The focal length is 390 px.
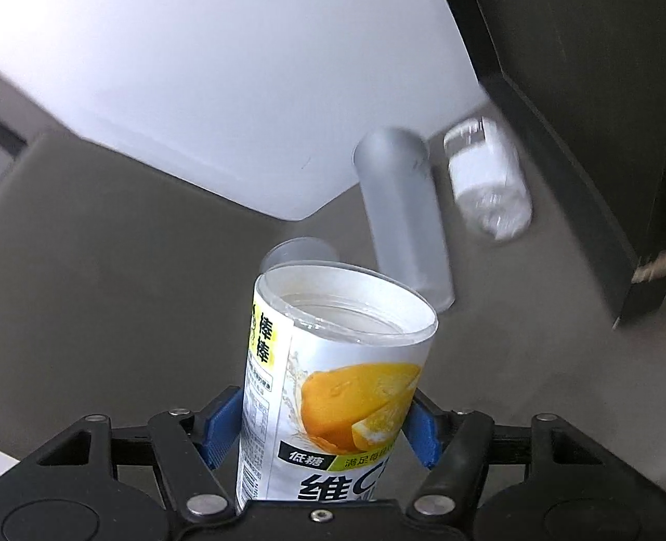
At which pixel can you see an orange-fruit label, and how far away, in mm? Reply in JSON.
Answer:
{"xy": [337, 373], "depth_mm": 92}

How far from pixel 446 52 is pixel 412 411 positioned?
453mm

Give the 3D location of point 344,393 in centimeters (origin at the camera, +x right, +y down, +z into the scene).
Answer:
(0.3, 3.0, 9.4)

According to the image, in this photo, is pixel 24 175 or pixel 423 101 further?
pixel 423 101

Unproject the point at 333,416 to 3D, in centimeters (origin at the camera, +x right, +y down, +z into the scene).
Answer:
(0.0, 3.7, 9.6)

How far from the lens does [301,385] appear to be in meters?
0.095

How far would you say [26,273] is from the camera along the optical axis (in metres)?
0.305

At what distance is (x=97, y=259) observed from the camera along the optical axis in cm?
36.9

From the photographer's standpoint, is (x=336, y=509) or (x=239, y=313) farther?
(x=239, y=313)

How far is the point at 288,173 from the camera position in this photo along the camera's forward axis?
0.566m

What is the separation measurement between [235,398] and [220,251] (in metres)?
0.388

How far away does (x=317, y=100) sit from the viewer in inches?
18.69

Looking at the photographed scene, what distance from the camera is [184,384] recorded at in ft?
1.193

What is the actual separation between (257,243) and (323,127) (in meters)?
0.185

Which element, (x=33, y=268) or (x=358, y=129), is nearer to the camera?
(x=33, y=268)

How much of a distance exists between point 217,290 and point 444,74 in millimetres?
395

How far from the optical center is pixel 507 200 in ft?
1.017

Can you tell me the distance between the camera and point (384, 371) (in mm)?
94
